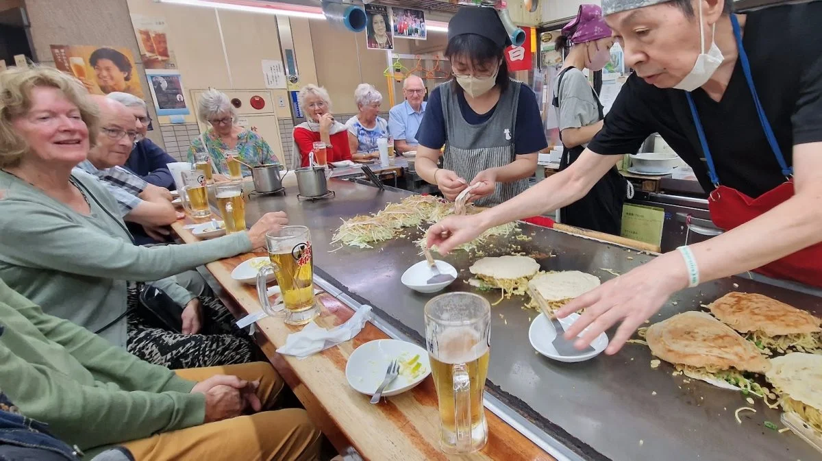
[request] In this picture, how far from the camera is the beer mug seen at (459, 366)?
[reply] Approx. 559 mm
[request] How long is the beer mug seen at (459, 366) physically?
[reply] Approx. 199 mm
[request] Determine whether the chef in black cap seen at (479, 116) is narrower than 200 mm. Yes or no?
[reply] No
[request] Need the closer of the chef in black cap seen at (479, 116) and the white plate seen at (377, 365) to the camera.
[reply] The white plate
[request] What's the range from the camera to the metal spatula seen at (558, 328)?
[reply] Approx. 765 mm
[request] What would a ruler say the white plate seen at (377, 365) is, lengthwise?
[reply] Approx. 130 mm
